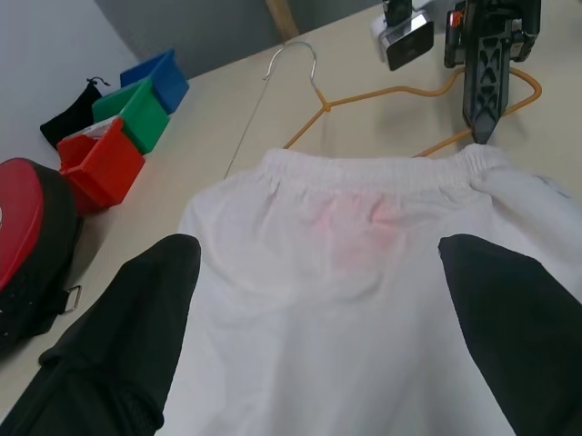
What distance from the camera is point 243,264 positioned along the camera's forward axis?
11.79 inches

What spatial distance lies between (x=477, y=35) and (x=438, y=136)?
8.7 centimetres

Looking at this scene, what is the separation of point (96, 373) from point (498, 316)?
0.256 ft

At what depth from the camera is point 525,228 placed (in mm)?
224

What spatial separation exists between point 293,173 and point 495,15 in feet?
0.640

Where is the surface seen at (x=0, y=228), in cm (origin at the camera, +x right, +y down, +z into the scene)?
(-31.4, 0.9, 38.3)

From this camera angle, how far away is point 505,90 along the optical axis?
251 mm

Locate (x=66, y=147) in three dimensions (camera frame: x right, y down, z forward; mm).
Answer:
(-360, -117, 571)

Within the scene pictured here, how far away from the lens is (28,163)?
0.411m

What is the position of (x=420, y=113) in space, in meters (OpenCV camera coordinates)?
(0.126, -0.103, 0.347)

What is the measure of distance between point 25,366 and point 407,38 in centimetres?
47.2

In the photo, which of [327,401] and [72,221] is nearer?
[327,401]

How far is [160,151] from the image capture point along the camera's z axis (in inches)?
22.57

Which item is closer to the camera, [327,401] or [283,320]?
[327,401]

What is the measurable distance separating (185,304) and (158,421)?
0.085 feet

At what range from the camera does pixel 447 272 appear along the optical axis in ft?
0.322

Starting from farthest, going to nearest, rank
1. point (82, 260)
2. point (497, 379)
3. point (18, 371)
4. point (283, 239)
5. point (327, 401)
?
point (82, 260) > point (18, 371) > point (283, 239) > point (327, 401) > point (497, 379)

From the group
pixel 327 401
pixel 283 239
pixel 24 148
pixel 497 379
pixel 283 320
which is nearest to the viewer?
pixel 497 379

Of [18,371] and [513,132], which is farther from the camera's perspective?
[18,371]

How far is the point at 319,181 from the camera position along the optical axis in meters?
0.323

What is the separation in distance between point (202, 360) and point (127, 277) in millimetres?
213

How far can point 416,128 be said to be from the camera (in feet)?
1.102

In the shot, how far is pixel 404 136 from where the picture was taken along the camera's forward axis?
0.335 m
